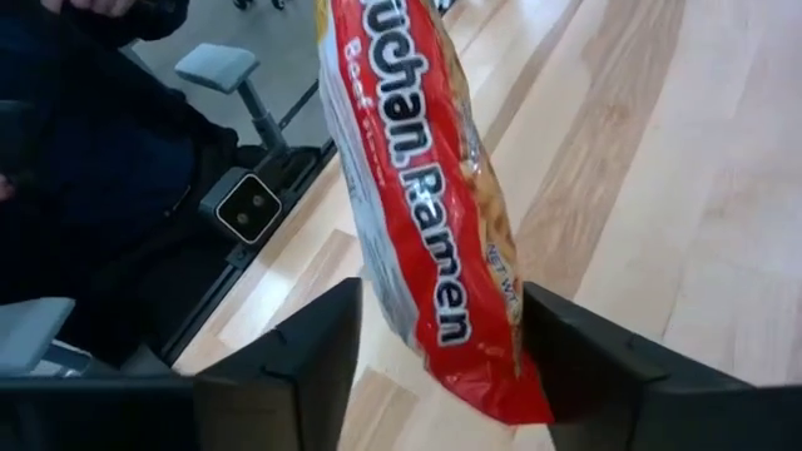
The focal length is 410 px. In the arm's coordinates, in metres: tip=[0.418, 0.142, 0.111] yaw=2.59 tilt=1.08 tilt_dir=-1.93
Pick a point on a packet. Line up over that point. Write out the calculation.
Packet: at (426, 214)
Going straight down, the gripper lands at: (440, 296)
Gap right in the image ≈ 0.008 m (measured parallel to the ground, though from here the point appears left of the landing spot)
Gap up in the image ≈ -0.005 m (measured parallel to the ground, though from here the point appears above the landing spot)
Image right, in the arm's axes = (cos(yaw), sin(yaw)) = (cos(2.59), sin(2.59)) = (-0.852, 0.524)
Image up, in the arm's axes = (-sin(yaw), cos(yaw)) = (-0.524, -0.852)
Move = gap right · image right + gap up · image up = 0.008 · (-0.852, 0.524) + (-0.005) · (-0.524, -0.852) = (-0.004, 0.008) m
New position = tip + move = (0.418, 0.142) + (-0.004, 0.008) = (0.414, 0.150) m
Distance to move = √((-0.004)² + 0.008²) = 0.009 m
Lined up before moving (within 0.02 m)? 0.009 < 0.02, so yes
